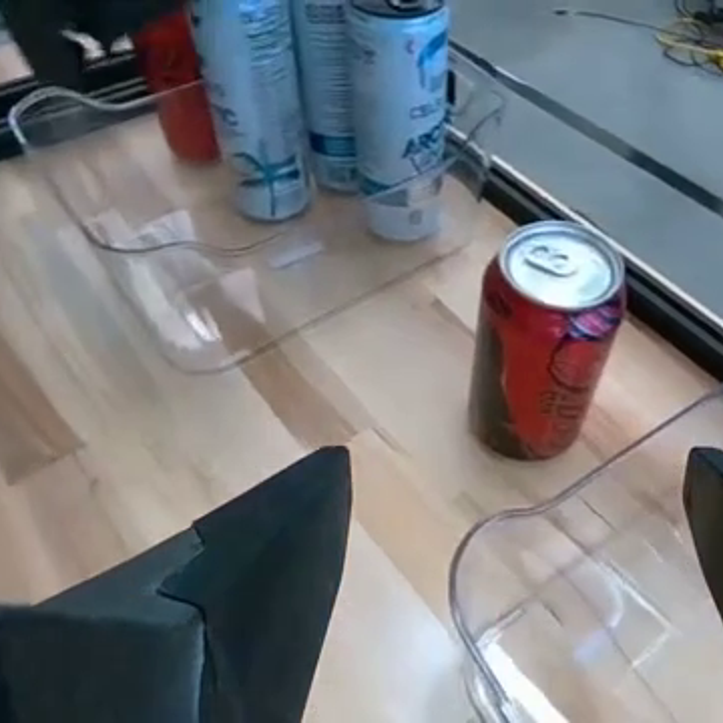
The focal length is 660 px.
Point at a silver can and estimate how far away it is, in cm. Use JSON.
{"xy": [334, 127], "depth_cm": 44.1}
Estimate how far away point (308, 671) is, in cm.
8.7
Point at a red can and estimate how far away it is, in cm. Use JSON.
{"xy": [553, 308], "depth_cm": 27.1}
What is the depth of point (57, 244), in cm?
44.9
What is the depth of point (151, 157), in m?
0.514
